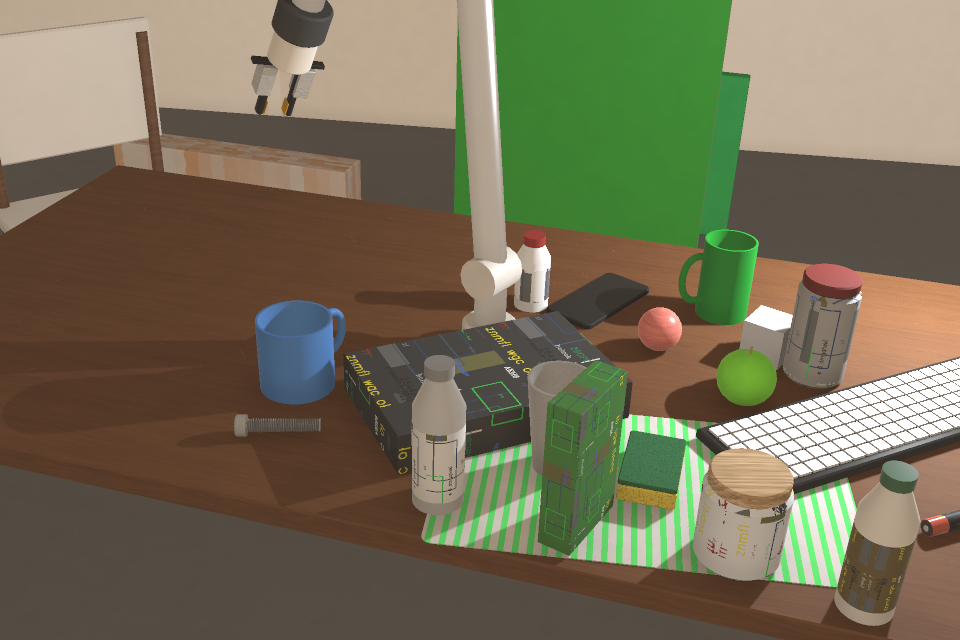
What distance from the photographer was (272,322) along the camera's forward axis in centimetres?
129.5

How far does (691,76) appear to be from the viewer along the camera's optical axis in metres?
2.707

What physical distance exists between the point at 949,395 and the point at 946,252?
2.467m

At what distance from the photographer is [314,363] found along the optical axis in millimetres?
1249

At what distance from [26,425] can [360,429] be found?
378 millimetres

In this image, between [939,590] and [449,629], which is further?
[449,629]

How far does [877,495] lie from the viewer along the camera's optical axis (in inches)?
36.67

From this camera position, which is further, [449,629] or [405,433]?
[449,629]

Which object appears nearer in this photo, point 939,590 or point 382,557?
point 939,590

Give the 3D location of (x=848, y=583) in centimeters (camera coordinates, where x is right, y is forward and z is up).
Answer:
(33.5, 97.2, -24.0)

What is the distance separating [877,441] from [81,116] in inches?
79.54

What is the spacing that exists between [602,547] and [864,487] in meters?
0.315

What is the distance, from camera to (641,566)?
1.037m

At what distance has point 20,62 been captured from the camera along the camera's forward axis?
7.863 feet

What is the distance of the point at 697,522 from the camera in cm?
103.5

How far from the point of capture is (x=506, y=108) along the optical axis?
2.885m

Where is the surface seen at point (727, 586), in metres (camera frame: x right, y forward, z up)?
(0.236, 1.016, -0.254)

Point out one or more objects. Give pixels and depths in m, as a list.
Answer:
- keyboard (852, 425): 1.229 m
- mug (722, 277): 1.434 m
